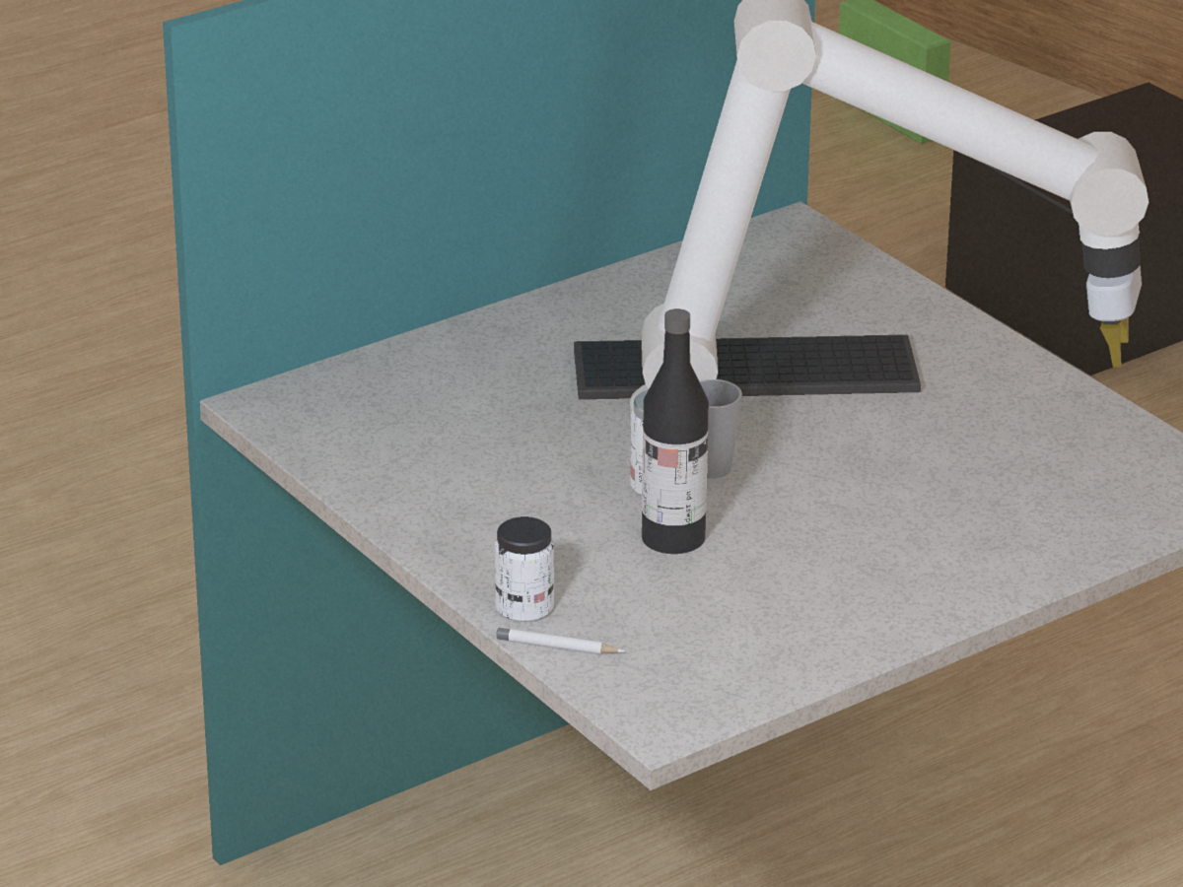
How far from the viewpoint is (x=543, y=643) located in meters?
4.18

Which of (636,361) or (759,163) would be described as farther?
(636,361)

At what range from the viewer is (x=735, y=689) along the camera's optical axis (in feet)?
13.49

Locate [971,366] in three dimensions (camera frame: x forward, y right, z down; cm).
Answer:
(473.8, 48.8, -9.9)

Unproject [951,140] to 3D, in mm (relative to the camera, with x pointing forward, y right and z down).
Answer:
(4381, 427, -360)

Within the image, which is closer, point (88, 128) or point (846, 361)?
point (846, 361)

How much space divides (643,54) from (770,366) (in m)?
0.46

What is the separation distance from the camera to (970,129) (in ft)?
14.34

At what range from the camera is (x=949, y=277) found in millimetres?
6422

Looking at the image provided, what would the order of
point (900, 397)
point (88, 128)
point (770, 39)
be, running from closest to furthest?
1. point (770, 39)
2. point (900, 397)
3. point (88, 128)

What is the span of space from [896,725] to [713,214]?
3.798 ft

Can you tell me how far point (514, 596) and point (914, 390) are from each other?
727mm

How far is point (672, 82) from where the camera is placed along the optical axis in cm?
489.6

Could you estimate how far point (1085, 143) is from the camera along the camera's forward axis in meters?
4.43

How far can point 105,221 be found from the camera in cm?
664.9

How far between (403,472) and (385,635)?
22.19 inches

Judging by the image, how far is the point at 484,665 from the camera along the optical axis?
203.07 inches

